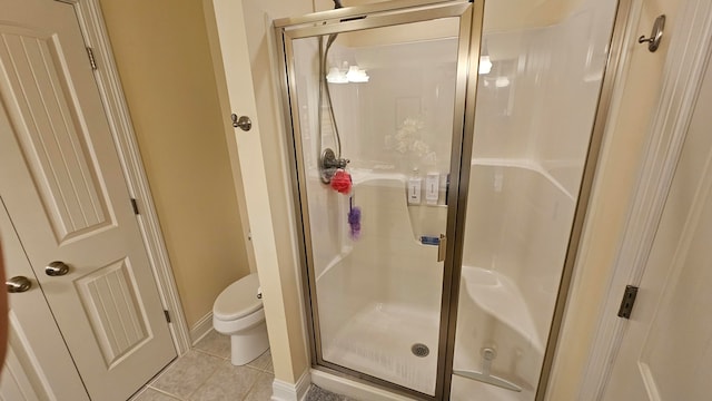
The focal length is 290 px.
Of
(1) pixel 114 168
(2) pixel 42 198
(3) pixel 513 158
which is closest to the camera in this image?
(2) pixel 42 198

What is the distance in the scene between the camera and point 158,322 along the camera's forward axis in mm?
1719

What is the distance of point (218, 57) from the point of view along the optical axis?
1.88 m

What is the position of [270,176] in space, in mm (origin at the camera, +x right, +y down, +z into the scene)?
(-356, -100, 1200)

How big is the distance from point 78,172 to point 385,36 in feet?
5.66

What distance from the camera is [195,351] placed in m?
1.89

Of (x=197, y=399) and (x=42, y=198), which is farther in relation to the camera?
(x=197, y=399)

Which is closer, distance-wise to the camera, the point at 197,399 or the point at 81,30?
the point at 81,30

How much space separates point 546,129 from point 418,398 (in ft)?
5.01

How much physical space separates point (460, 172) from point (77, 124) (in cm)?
170

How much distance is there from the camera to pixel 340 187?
1.78 m

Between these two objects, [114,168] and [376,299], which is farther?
[376,299]

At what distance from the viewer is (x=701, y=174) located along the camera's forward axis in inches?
23.2

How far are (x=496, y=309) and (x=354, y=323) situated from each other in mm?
860

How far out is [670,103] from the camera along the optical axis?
26.0 inches

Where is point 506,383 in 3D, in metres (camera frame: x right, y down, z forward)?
(0.76, 0.92, 1.44)

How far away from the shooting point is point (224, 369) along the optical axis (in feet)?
5.74

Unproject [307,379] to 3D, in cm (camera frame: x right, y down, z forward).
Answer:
(-27, 99, 159)

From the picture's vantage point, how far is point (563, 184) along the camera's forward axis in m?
1.22

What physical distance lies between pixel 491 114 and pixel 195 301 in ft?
7.39

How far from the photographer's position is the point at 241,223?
2229mm

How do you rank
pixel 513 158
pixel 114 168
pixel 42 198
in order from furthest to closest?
1. pixel 513 158
2. pixel 114 168
3. pixel 42 198

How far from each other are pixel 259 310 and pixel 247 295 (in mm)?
163
